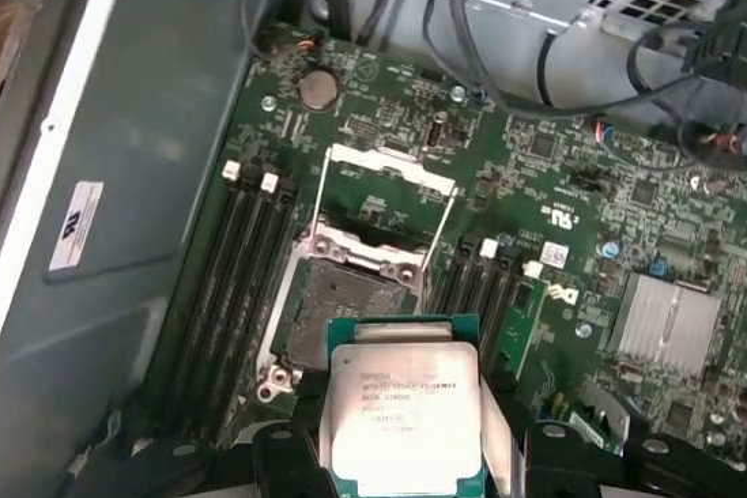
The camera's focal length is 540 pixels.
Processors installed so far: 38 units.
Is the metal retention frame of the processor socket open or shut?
Open
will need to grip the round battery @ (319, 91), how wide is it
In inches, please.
0.8 in
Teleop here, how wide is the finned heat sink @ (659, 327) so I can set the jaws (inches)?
1.9 in
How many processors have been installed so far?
38 units
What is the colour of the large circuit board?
The large circuit board is green.
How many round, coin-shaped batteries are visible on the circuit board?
One
